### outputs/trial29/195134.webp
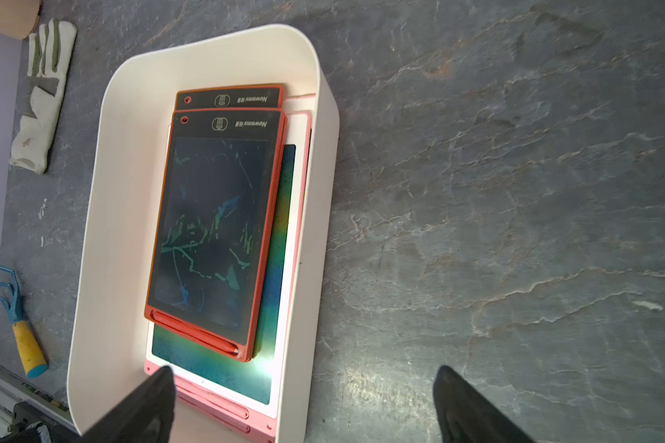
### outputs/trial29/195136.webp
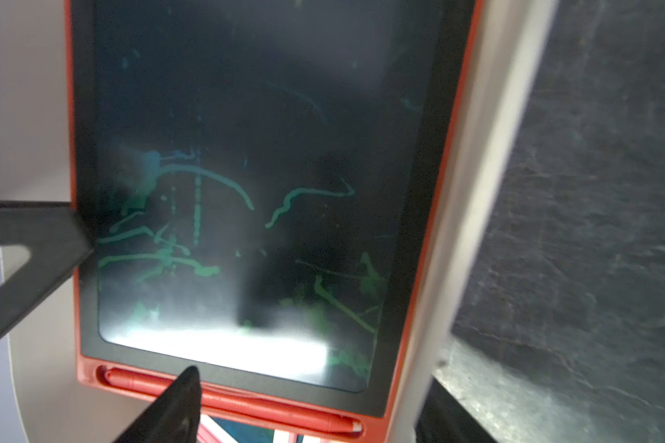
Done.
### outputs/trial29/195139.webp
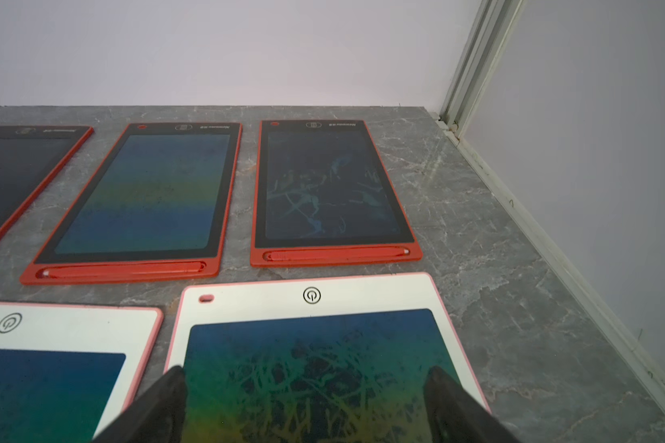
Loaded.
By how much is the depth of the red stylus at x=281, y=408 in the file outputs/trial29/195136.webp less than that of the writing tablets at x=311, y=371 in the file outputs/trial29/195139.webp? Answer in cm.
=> 6.4
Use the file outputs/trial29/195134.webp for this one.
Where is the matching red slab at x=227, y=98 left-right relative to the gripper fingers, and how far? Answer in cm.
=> left: 8.2
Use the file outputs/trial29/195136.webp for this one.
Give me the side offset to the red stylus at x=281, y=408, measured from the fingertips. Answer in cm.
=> left: 0.8
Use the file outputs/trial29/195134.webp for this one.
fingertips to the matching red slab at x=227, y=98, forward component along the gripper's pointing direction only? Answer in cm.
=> 25.3
